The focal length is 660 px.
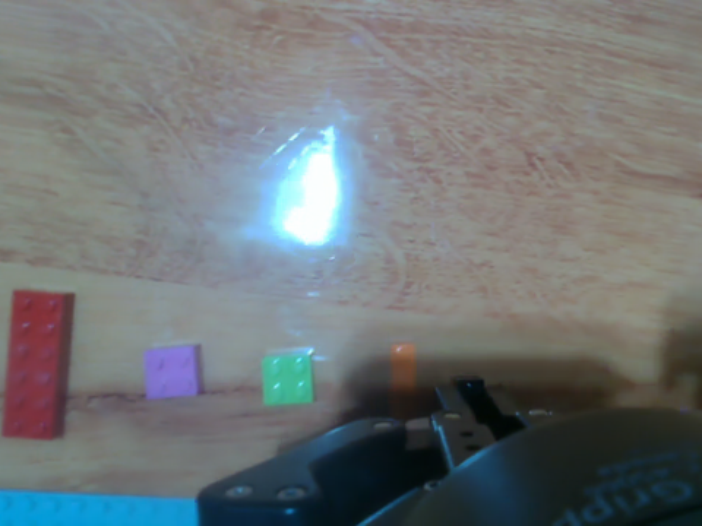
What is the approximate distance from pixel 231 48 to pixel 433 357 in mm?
127

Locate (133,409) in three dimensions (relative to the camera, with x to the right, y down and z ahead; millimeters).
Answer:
(-73, 50, 226)

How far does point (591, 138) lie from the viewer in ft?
0.758

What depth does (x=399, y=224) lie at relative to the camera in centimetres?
22.9

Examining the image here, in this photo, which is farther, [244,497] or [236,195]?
[236,195]

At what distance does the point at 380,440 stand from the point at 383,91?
0.136 meters

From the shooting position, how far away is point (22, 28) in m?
0.228

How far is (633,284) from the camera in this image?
0.756 ft

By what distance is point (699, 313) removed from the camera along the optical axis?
23.1 cm

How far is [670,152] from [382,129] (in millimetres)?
102

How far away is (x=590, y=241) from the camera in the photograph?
0.756 feet

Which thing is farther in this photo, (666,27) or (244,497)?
(666,27)

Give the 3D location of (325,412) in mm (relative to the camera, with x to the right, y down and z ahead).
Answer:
(-9, 52, 227)

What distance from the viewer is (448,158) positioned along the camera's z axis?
0.229 metres

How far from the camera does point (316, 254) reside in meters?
0.228

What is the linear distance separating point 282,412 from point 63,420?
73 mm

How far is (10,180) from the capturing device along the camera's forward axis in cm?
22.7

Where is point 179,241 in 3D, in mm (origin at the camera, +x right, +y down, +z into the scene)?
(-59, -7, 227)

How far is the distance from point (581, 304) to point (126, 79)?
0.573 feet
